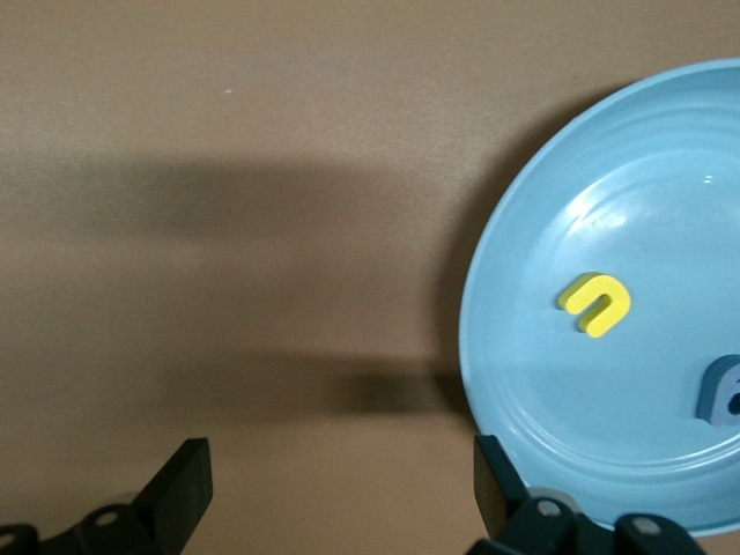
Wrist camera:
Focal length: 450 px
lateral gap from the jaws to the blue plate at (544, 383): 9 centimetres to the right
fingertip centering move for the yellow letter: 11 centimetres to the right and 5 centimetres up
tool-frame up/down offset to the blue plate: 1 centimetre up
